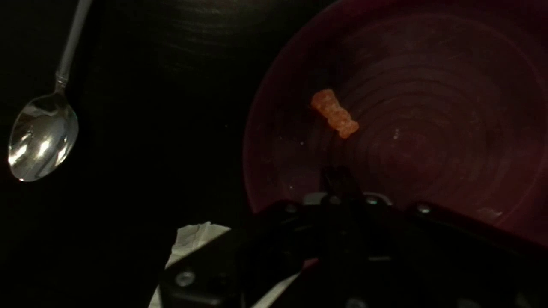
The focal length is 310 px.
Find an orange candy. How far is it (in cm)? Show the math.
Location: (335, 113)
Edge pixels: (317, 92), (351, 135)
Size in the image = √((351 − 317)² + (135 − 92)²) = 55 px
True size ≈ 3.2 cm
Distance from the camera = focal length × true size / size in the image = 310 × 3.2 / 55 = 18.0 cm
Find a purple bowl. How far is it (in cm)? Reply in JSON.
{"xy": [428, 86], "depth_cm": 17.1}
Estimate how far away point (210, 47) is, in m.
0.175
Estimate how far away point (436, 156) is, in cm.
18.5
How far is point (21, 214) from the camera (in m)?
0.229
